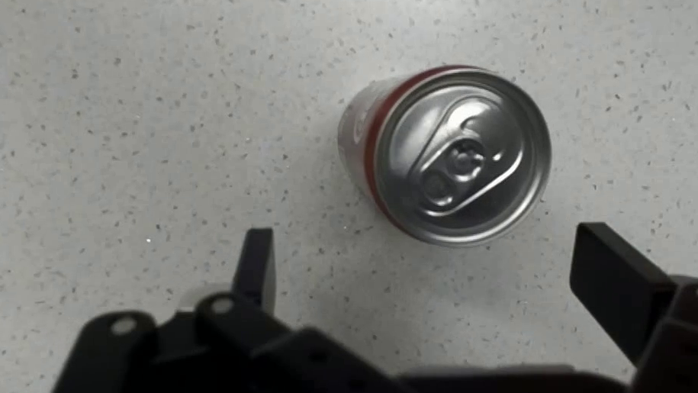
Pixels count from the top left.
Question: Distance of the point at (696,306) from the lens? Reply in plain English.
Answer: The distance between the lens and the point at (696,306) is 115 millimeters.

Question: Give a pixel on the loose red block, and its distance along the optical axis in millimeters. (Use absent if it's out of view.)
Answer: absent

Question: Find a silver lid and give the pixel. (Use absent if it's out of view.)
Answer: (464,157)

